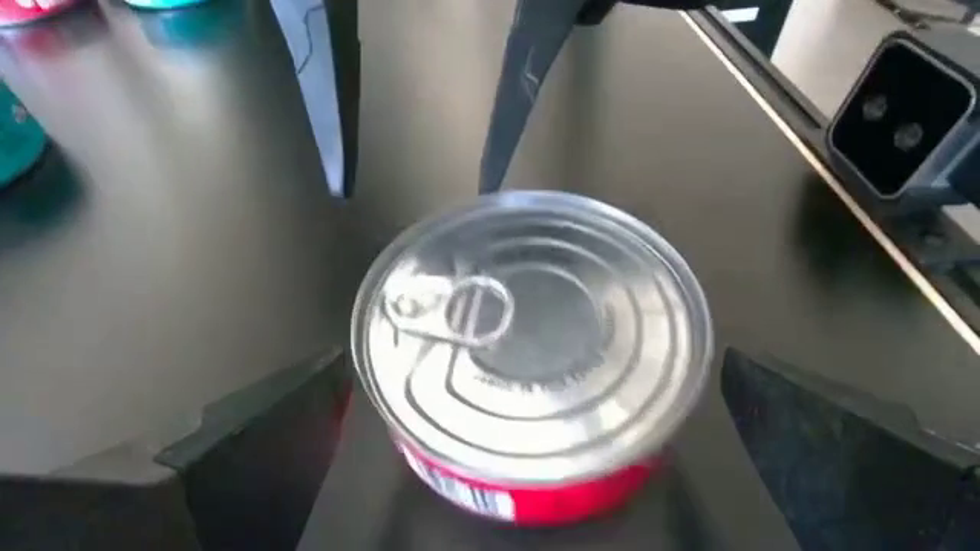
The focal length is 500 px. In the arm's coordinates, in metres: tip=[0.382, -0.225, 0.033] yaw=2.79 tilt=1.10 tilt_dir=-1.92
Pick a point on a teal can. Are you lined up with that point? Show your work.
Teal can: at (28, 140)
Spot straight below the gripper: (540, 367)
Error right in the picture ≈ -0.228 m
Error up in the picture ≈ 0.141 m
Picture right, in the arm's axes = (cos(yaw), sin(yaw)) = (cos(2.79), sin(2.79)) = (-0.939, 0.344)
Picture up, in the arm's axes = (-sin(yaw), cos(yaw)) = (-0.344, -0.939)
Move = error right × picture right + error up × picture up = -0.228 × (-0.939, 0.344) + 0.141 × (-0.344, -0.939) = (0.166, -0.211) m
New position = tip + move = (0.382, -0.225) + (0.166, -0.211) = (0.548, -0.436) m
Distance to move = √(0.166² + (-0.211)²) = 0.268 m
Lined up (within 0.02 m)? 0.268 ≥ 0.02, so no
